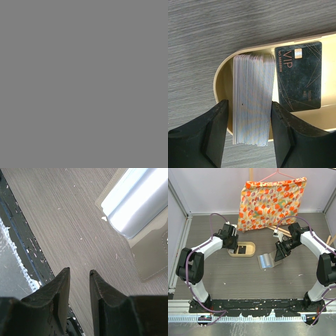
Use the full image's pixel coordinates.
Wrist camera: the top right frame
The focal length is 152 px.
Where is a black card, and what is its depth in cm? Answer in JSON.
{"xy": [299, 75], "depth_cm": 18.3}
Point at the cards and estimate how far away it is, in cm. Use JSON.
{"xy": [253, 87], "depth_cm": 13.5}
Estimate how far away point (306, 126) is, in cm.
8.2
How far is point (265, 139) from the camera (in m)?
0.141
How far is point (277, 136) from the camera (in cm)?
10.8
